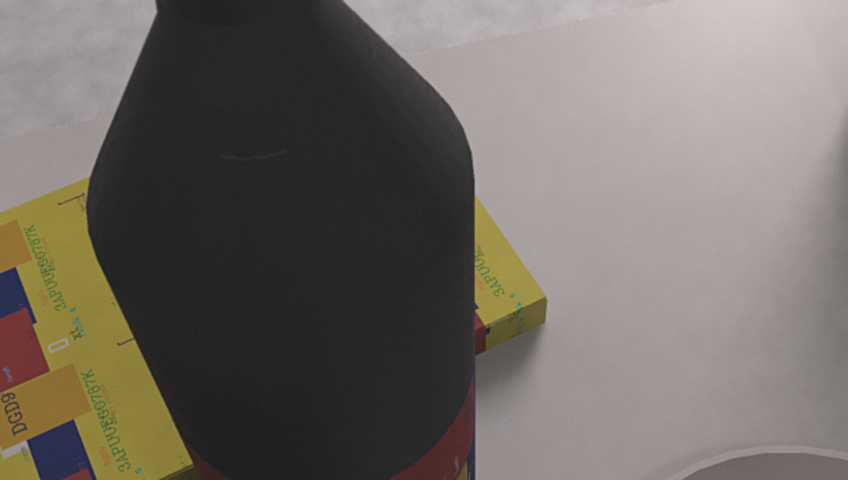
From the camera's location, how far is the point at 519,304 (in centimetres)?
49.3

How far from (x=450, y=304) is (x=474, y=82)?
1.117ft

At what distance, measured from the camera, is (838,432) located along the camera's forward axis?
0.475 m

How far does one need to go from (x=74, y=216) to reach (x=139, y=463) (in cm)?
13.0

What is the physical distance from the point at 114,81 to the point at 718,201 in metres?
1.180

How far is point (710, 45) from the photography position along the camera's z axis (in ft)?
1.975

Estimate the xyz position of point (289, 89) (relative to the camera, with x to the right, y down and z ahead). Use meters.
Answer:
(-0.025, -0.028, 0.216)

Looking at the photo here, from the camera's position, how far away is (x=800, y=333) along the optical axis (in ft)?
1.649

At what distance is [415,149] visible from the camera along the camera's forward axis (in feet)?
0.793

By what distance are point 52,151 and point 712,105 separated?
12.88 inches

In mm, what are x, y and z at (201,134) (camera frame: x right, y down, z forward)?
(-42, -20, 220)

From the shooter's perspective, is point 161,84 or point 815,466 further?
point 815,466

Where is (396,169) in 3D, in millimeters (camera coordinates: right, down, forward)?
(-6, -14, 236)

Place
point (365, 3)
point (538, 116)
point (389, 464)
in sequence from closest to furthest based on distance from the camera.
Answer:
point (389, 464) < point (538, 116) < point (365, 3)

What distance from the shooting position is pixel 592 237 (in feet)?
1.757

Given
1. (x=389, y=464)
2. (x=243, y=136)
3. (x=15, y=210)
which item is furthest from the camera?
(x=15, y=210)

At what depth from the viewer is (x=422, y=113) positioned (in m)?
0.247

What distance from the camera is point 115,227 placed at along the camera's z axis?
0.245 m

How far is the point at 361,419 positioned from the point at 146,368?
0.758 feet

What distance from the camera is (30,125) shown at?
1.529m

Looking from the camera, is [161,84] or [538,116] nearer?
[161,84]

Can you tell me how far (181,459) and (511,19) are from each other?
4.050ft
